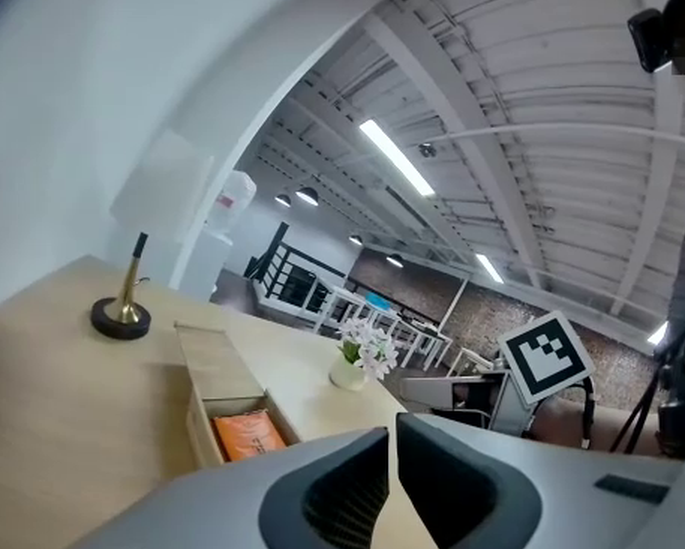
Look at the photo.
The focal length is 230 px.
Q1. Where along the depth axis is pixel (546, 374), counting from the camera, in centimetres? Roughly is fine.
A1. Approx. 12 cm

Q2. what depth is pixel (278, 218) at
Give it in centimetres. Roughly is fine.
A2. Approx. 526 cm

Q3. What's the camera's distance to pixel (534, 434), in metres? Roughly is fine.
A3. Approx. 0.11 m

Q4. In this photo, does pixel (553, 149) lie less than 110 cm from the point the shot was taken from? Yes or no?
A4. No

